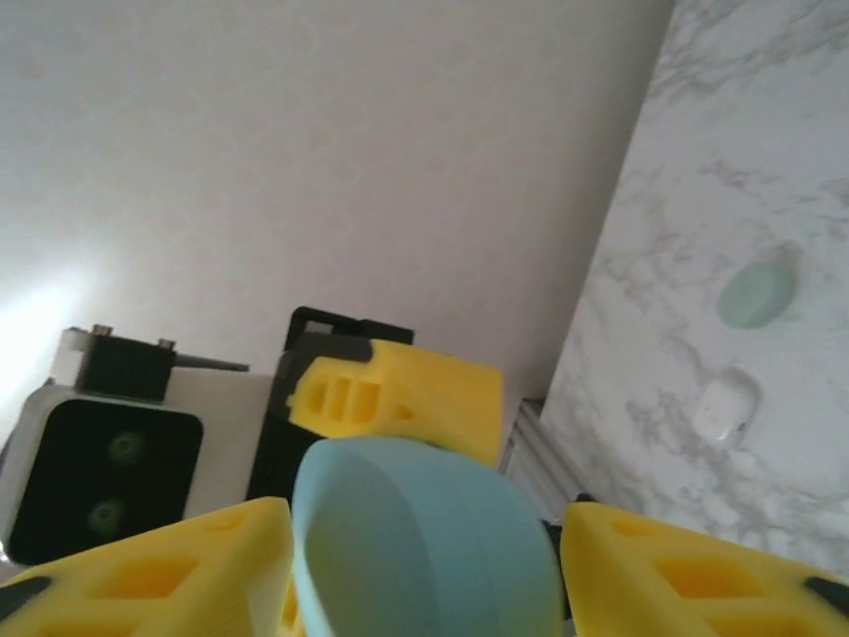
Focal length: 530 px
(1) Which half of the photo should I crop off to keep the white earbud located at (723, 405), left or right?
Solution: left
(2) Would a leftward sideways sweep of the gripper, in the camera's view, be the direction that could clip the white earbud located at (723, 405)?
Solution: no
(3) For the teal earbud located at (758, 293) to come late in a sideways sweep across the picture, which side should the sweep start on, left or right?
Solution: left
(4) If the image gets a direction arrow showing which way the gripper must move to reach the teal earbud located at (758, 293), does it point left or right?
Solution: right
